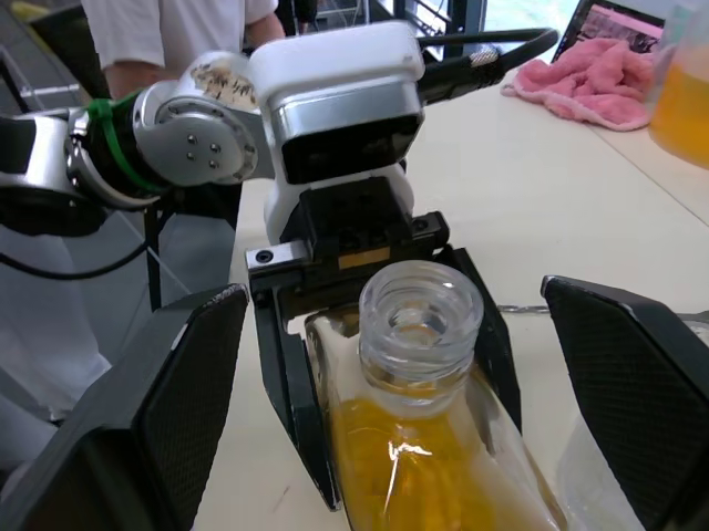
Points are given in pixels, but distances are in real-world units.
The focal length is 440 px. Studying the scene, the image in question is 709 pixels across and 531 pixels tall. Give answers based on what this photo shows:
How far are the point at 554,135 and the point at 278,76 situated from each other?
1.521 feet

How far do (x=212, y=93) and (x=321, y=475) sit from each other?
0.586ft

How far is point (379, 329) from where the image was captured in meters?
0.096

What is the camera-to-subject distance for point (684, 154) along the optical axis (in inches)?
16.83

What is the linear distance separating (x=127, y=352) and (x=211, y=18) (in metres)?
0.976

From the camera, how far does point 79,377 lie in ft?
3.149

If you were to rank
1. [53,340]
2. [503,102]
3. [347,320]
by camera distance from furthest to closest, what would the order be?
1. [53,340]
2. [503,102]
3. [347,320]

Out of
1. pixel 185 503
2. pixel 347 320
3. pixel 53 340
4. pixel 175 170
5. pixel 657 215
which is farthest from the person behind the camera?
pixel 53 340

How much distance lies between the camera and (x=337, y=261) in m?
0.147

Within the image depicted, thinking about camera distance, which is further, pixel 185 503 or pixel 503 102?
pixel 503 102

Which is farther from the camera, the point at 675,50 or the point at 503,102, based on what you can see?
the point at 503,102

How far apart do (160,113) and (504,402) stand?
0.204m

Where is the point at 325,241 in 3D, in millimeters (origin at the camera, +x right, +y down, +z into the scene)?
(-10, -7, 143)

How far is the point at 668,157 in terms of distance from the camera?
1.448 feet

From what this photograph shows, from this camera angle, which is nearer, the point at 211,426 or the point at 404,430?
the point at 211,426

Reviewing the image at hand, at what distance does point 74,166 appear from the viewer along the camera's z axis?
9.74 inches

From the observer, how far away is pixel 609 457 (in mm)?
77

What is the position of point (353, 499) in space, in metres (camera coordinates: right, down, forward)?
(0.000, 0.058, 0.106)

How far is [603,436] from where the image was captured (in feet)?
0.259

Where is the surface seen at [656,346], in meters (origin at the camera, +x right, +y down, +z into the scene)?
(0.046, 0.013, 0.066)

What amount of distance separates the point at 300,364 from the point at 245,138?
0.435 feet

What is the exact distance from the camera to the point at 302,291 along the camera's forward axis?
152 mm

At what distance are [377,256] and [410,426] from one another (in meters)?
0.063
